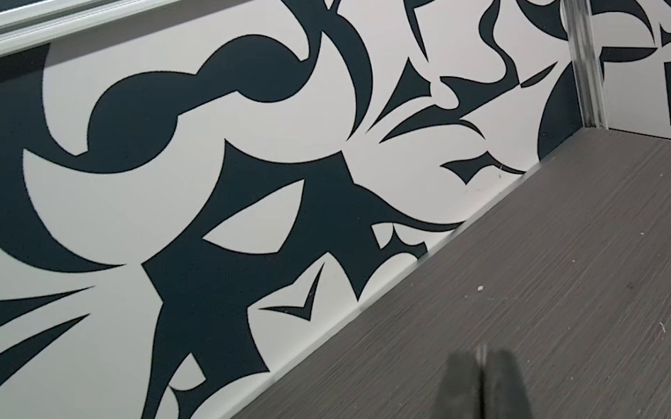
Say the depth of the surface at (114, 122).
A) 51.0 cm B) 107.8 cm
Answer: A
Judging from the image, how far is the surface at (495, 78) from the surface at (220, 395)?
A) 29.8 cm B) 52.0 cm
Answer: B
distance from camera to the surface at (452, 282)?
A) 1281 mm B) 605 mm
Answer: B
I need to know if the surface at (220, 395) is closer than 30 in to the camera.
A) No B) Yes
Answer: B
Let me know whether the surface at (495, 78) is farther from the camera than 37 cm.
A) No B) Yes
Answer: B
